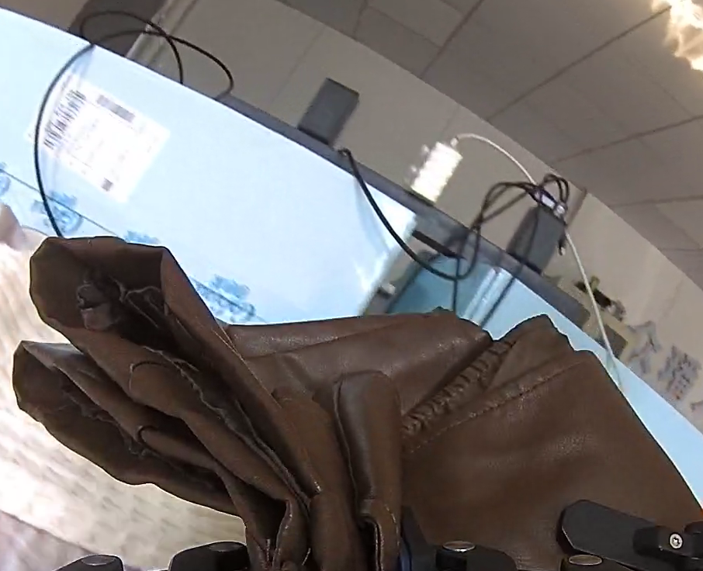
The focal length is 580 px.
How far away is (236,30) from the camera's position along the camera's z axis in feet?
13.230

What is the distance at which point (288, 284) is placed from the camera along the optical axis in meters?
0.466

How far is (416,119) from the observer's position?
4.180 meters

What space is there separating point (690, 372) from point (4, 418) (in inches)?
204.79

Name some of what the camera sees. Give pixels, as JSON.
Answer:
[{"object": "brown leather-like garment", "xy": [500, 420]}]

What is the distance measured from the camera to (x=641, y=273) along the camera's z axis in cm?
433.1

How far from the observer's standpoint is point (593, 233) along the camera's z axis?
4300mm

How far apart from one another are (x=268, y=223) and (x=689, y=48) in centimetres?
247.9

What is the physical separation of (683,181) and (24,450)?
376.3 cm

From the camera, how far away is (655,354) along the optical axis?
4.339 m

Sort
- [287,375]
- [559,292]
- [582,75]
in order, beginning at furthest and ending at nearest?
[582,75] → [559,292] → [287,375]

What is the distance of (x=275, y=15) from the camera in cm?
407.0

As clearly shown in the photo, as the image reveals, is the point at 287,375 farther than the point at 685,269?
No

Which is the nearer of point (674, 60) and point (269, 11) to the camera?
point (674, 60)

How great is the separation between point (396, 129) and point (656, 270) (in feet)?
7.857

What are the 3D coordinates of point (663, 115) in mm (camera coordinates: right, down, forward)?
(1660, -982, 2723)

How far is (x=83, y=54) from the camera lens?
456 mm

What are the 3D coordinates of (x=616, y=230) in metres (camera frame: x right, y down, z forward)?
(2.117, -0.499, 4.318)
